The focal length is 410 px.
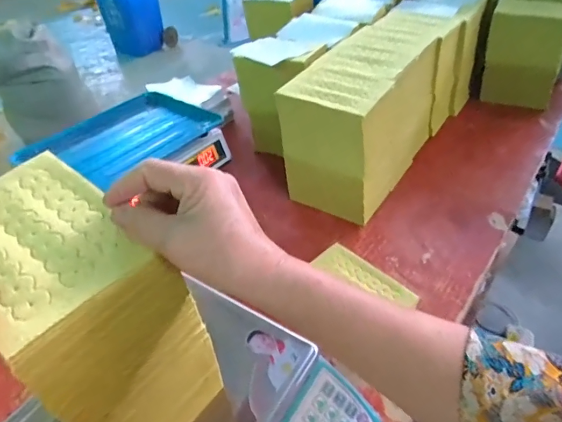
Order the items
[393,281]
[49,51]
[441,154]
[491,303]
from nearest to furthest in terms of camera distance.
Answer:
[393,281] → [441,154] → [491,303] → [49,51]

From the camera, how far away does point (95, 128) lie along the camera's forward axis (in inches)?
33.32

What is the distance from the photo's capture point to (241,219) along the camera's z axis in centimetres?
28.0

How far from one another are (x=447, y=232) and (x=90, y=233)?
57.7 cm

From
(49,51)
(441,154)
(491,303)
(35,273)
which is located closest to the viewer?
(35,273)

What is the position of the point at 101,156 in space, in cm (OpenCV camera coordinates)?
(-33.1, -10.1, 77.9)

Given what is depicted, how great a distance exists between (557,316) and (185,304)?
5.965 feet

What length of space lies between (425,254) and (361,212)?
0.127 meters

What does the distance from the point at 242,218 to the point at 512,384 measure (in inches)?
8.20

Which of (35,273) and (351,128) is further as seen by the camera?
(351,128)

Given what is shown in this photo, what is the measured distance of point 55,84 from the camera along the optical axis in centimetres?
219.4

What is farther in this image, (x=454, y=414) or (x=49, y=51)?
(x=49, y=51)

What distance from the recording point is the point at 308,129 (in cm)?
67.1

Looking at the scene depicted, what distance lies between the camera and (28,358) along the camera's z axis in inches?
9.73

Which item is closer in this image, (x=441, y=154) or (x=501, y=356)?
(x=501, y=356)

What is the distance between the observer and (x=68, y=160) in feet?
2.504

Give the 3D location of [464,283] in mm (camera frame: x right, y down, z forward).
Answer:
(284, 112, 620)

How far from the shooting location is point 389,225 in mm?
721

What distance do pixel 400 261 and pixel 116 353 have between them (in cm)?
47.4

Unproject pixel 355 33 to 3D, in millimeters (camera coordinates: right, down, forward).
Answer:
(153, -361, 827)

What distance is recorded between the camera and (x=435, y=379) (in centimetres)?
27.0

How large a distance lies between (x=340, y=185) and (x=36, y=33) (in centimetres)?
206.6

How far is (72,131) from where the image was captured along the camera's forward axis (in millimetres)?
833
